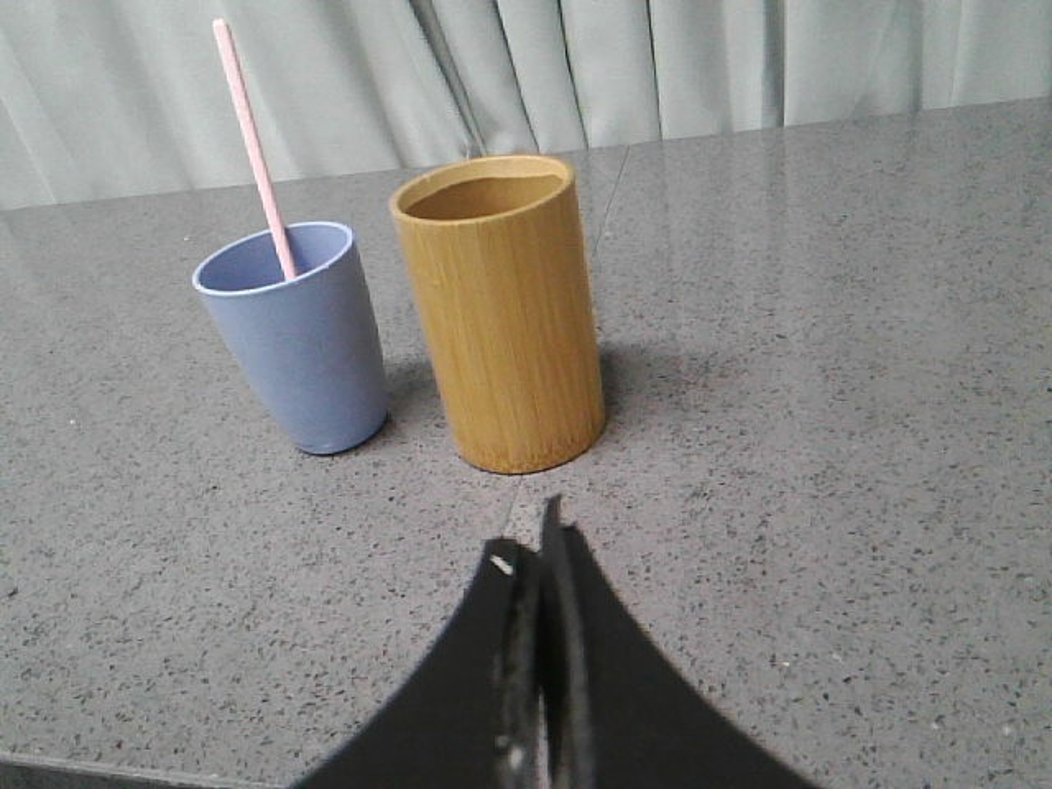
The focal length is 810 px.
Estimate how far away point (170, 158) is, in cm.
89.5
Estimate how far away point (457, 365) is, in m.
0.36
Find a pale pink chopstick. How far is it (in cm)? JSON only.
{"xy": [235, 74], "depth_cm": 37.0}
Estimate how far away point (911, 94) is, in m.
0.71
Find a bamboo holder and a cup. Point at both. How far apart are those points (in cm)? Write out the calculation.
Bamboo holder: pixel (490, 239), depth ≈ 32.1 cm
Cup: pixel (301, 336), depth ≈ 37.8 cm
Gap in the image plane ≈ 9.7 cm
Depth gap = 37.8 - 32.1 = 5.7 cm
Total distance = sqrt(gap in the image plane^2 + depth gap^2) = sqrt(9.7^2 + 5.7^2) = 11.3 cm
